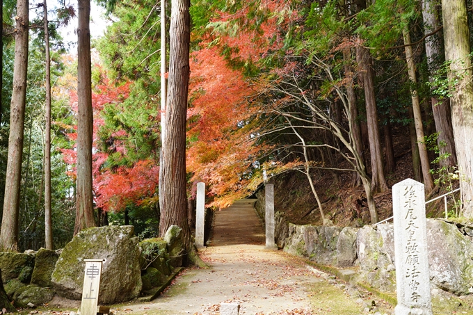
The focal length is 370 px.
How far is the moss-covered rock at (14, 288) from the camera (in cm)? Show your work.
Edge pixels: (19, 280), (6, 294)
Actual size ≈ 28.2 cm
Size in pixels = sqrt((19 - 6)^2 + (294 - 280)^2) = 19 px
Distance = focal length * actual size / size in pixels = 370 * 28.2 / 19 = 549.2 cm
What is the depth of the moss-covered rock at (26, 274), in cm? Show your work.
Edge pixels: (27, 266), (23, 283)
Actual size ≈ 27.6 cm
Size in pixels = sqrt((27 - 23)^2 + (283 - 266)^2) = 17 px
Distance = focal length * actual size / size in pixels = 370 * 27.6 / 17 = 600.7 cm
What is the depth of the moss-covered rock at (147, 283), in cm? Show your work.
Edge pixels: (143, 275), (148, 290)
Actual size ≈ 27.9 cm
Size in pixels = sqrt((148 - 143)^2 + (290 - 275)^2) = 16 px
Distance = focal length * actual size / size in pixels = 370 * 27.9 / 16 = 645.2 cm
